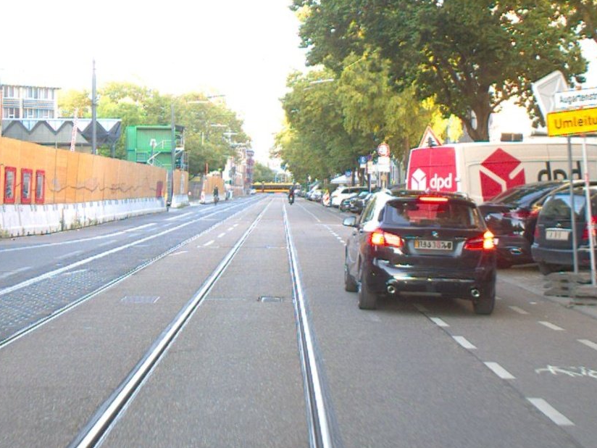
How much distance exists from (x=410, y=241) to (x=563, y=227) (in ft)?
22.8

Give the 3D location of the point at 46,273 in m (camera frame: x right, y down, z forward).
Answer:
(-4.58, 0.86, 21.02)

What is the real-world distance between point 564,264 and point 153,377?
1352 centimetres

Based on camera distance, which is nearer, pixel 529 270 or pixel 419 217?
pixel 419 217

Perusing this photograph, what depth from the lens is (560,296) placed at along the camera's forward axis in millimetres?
17883

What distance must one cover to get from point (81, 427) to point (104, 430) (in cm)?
20

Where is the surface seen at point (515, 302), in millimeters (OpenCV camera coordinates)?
(3071, 1063, 16983)

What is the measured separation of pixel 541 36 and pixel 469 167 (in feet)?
23.4

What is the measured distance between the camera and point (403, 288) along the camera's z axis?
1536cm

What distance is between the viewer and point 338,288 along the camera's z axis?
18369 mm

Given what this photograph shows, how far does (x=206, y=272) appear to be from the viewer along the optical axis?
21.2m

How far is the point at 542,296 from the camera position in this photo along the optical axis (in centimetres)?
1816

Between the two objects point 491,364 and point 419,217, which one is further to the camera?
point 419,217

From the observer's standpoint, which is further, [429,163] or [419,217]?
[429,163]

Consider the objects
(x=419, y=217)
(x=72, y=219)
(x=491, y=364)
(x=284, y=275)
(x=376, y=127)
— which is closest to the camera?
(x=491, y=364)

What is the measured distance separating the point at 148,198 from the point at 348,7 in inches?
1783

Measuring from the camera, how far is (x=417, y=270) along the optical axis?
15.1 metres

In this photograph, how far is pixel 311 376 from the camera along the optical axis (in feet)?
31.8

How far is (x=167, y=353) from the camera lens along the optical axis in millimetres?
11033

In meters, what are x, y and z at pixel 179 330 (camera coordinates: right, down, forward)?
(-1.31, 1.12, 12.82)

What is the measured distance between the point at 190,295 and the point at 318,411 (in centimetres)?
880

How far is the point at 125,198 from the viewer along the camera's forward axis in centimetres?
6380

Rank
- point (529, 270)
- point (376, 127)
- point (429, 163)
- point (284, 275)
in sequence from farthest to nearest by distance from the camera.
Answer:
point (376, 127)
point (429, 163)
point (529, 270)
point (284, 275)
